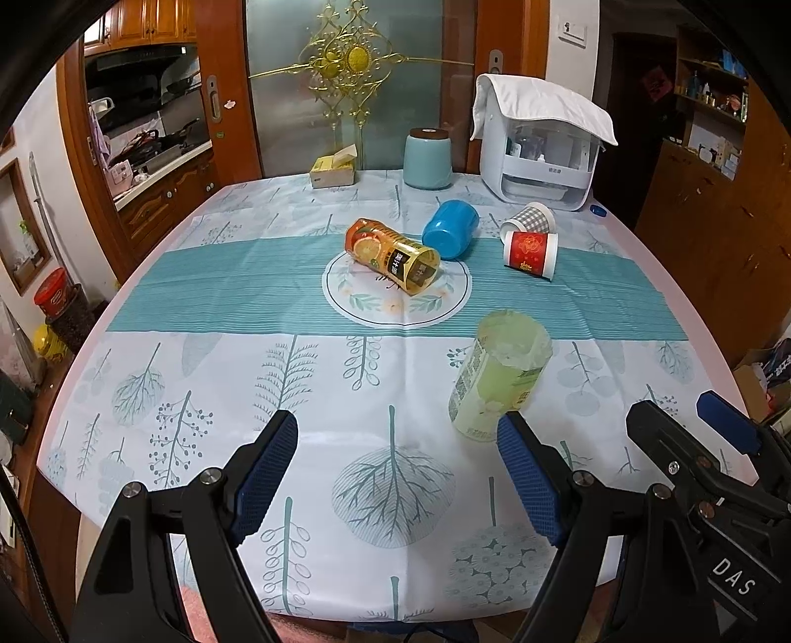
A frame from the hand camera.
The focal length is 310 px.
Operator: What's the camera's distance to the checked grey cup at 528,223? In centimetres, please. Roughly is fine.
Robot: 42
Operator: Of the two, the red paper cup at 530,250 and the pale green cup at 500,374, which one is farther back?
Robot: red paper cup
Operator: Does the orange cup at 393,256 fit in 10cm of space side to side? Write 1 for yes and 0 for no.
Robot: 1
Operator: From the image, estimate how long the orange cup at 393,256 really is. In centimetres, please. Roughly is fine.
Robot: 13
Operator: Is it the orange cup at 393,256 or the teal canister that's farther from the camera?
Robot: teal canister
Operator: The tissue box or the blue cup at 451,235, farther from camera?
Robot: tissue box
